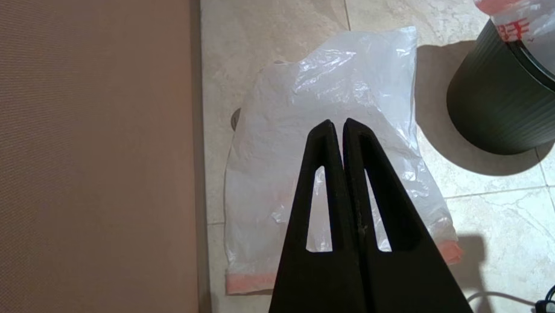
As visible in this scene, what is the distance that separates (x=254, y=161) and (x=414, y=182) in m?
0.23

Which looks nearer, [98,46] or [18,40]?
[18,40]

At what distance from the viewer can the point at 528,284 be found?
624mm

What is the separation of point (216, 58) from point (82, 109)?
474mm

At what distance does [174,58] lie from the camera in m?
0.58

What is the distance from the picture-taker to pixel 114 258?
34.8 centimetres

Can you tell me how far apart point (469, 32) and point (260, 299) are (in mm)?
662

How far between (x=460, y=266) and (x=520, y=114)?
26.7cm

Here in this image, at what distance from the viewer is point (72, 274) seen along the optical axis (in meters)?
0.29

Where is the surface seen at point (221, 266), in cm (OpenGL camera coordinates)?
(-8.9, -17.6, -64.0)

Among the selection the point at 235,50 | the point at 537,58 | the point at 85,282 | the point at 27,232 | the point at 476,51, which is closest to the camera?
the point at 27,232

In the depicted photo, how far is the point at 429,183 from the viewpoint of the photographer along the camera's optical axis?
51.8cm

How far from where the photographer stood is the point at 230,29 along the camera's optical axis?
792 millimetres

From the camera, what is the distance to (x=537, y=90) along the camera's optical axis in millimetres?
459

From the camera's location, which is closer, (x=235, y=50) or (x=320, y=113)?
(x=320, y=113)

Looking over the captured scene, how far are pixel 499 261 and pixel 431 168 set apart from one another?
0.19m

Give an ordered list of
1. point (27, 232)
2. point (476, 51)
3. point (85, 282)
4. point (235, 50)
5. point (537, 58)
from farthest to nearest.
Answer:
1. point (235, 50)
2. point (476, 51)
3. point (537, 58)
4. point (85, 282)
5. point (27, 232)

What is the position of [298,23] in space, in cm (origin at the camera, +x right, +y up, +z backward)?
(4.2, 27.1, -80.0)

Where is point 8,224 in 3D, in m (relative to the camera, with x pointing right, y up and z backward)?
(-0.154, -0.039, -0.236)

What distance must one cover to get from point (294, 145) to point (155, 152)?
188 mm

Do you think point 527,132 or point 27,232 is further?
point 527,132

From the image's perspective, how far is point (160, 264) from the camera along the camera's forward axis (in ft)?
1.46

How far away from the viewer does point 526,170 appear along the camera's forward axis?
2.236ft
